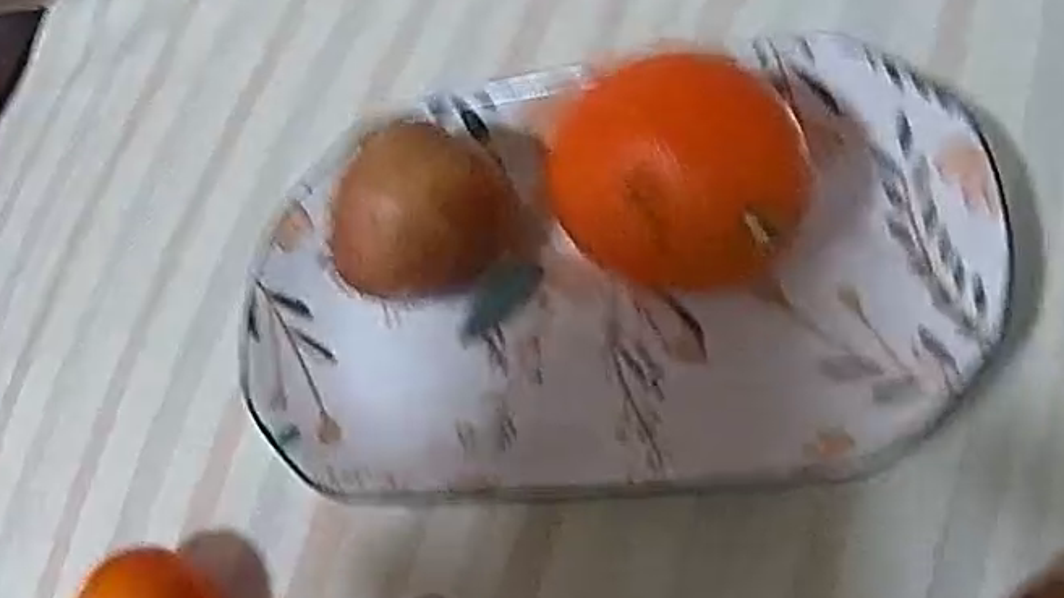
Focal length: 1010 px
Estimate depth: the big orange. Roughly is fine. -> 28 cm
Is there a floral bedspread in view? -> no
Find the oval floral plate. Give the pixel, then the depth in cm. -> (823, 401), 31 cm
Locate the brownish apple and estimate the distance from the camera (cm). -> (426, 209), 31 cm
